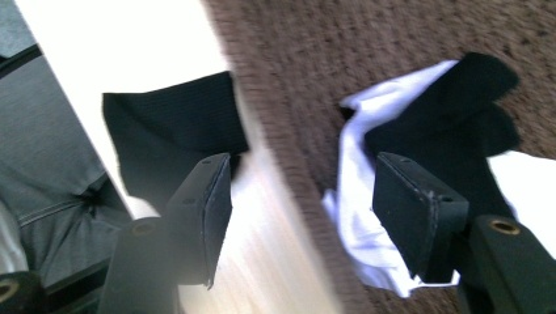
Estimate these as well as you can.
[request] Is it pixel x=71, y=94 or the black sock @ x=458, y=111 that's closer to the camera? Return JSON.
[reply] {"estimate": "black sock @ x=458, y=111"}
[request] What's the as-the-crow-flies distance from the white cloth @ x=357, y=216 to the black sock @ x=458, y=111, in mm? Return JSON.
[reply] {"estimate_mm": 95}
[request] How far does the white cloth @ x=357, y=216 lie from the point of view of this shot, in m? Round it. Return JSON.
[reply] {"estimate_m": 0.21}
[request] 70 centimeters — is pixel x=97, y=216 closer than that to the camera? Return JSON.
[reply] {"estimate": true}
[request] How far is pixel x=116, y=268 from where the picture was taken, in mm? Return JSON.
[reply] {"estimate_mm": 54}
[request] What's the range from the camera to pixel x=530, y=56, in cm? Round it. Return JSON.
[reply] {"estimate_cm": 21}
